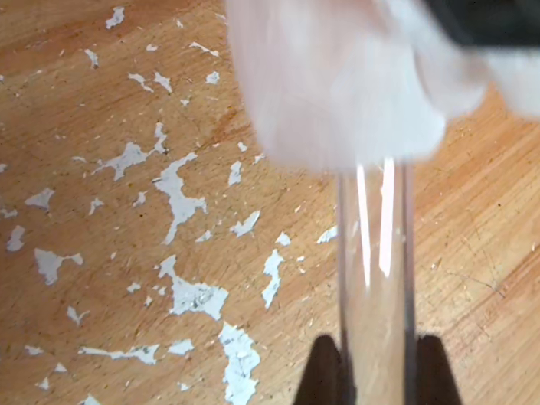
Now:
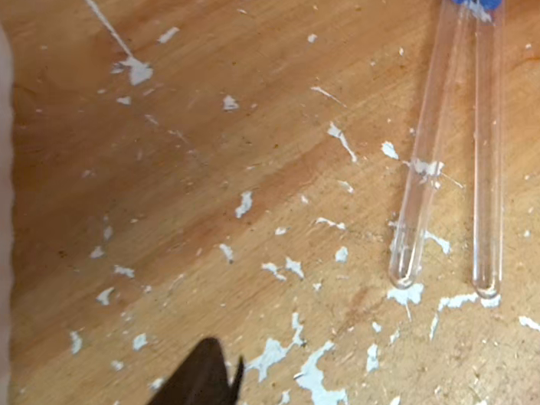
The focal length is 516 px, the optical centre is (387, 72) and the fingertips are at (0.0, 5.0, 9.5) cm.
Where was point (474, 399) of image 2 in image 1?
[332, 221]
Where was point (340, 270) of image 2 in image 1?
[210, 92]
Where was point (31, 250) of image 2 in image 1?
out of view
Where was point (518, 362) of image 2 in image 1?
[377, 194]
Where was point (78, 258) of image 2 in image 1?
out of view
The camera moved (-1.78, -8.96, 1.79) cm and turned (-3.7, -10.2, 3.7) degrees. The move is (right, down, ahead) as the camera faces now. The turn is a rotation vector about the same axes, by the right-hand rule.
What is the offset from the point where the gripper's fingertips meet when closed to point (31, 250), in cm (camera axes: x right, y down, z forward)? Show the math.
Same point in image 1: out of view, so can't triangulate
Depth ≈ 21.2 cm
Right of the camera ≈ -14.7 cm
Down from the camera ≈ 6.9 cm
Offset = (right, down, depth) - fingertips = (-14.7, 6.9, 21.2) - (0.0, 5.0, 9.5) = (-14.7, 1.9, 11.7) cm
Would the fingertips close on that exact spot? no
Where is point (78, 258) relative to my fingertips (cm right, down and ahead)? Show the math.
Same point in image 1: out of view, so can't triangulate
Depth ≈ 21.6 cm
Right of the camera ≈ -13.0 cm
Down from the camera ≈ 7.3 cm
Offset = (right, down, depth) - fingertips = (-13.0, 7.3, 21.6) - (0.0, 5.0, 9.5) = (-13.0, 2.3, 12.1) cm
Would the fingertips close on that exact spot? no
